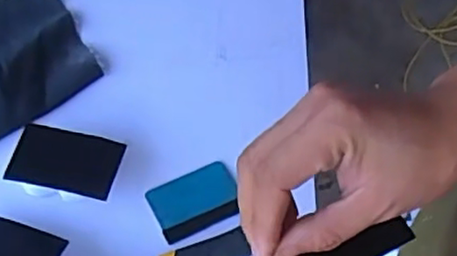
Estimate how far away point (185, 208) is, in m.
0.74
